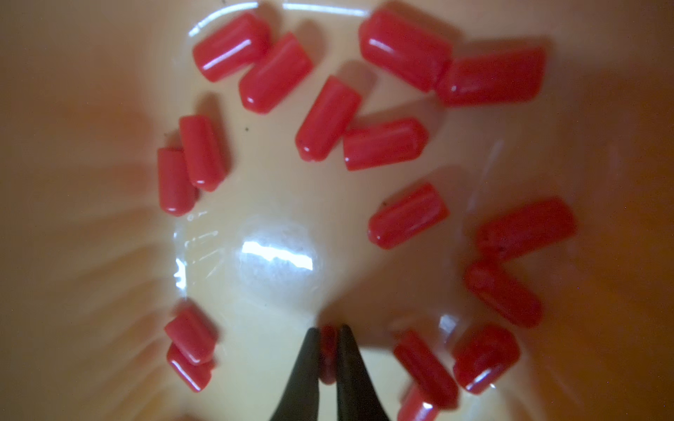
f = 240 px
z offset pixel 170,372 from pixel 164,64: 1.6 in
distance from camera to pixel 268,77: 2.7 in
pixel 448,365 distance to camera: 3.5 in
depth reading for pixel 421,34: 2.4 in
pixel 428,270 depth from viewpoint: 3.2 in
